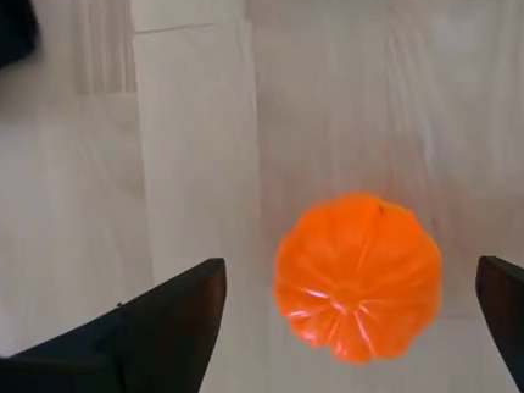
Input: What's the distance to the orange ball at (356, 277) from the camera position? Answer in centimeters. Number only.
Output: 10.8
